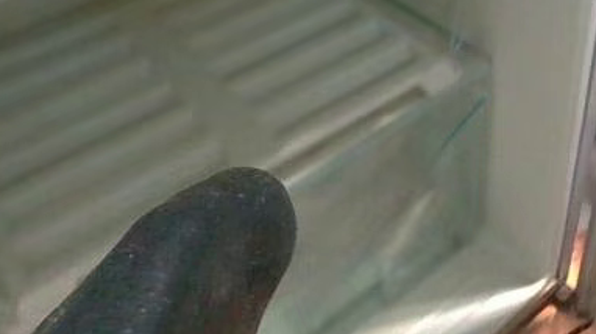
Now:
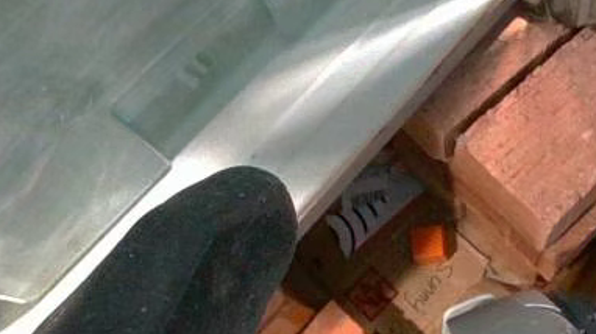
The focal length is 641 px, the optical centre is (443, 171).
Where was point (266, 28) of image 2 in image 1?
[372, 293]
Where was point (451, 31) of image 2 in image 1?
[503, 315]
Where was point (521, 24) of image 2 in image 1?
[552, 311]
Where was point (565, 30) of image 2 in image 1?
[584, 321]
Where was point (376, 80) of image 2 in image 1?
out of view
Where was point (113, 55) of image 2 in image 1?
[287, 310]
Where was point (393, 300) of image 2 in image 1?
out of view
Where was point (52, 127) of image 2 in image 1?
out of view
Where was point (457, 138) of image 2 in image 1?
out of view
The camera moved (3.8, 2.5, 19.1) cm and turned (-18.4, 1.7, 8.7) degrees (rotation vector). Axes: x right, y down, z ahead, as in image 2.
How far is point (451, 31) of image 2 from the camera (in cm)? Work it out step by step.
Match in image 1: (503, 315)
Lens distortion: small
Corrected for the turn = (503, 315) rotated by (18.4, -1.7, -8.7) degrees = (488, 98)
Parallax in y = 98 - 31 = 67 px
Pixels from centre = 98 - 171 = -73 px
Depth = (focal length · move down - pixels from centre · move ahead) / parallax = (641 · 2.5 - (-73) · 19.1) / 67 = (1602.5 - (-1394.3)) / 67 = 2996.8 / 67 = 44.7 cm
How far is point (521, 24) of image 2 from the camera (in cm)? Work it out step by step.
Match in image 1: (552, 311)
Lens distortion: small
Corrected for the turn = (552, 311) rotated by (18.4, -1.7, -8.7) degrees = (535, 87)
Parallax in y = 87 - 24 = 63 px
Pixels from centre = 87 - 171 = -84 px
Depth = (focal length · move down - pixels from centre · move ahead) / parallax = (641 · 2.5 - (-84) · 19.1) / 63 = (1602.5 - (-1604.4)) / 63 = 3206.9 / 63 = 50.9 cm
